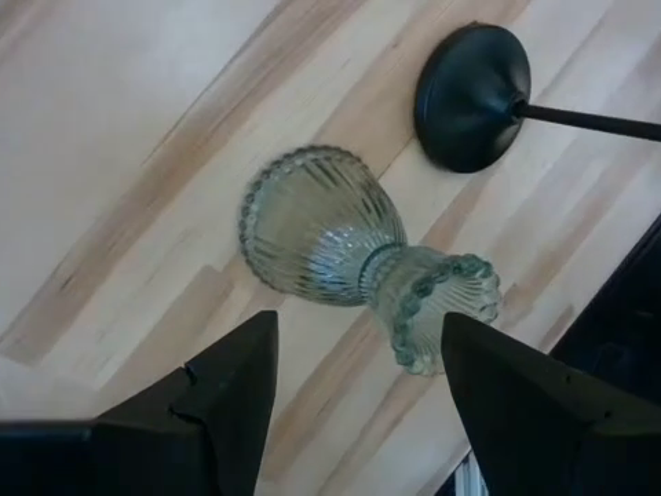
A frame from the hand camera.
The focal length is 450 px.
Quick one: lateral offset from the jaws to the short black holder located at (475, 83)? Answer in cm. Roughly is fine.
right: 6
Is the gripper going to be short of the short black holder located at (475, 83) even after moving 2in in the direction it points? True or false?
true
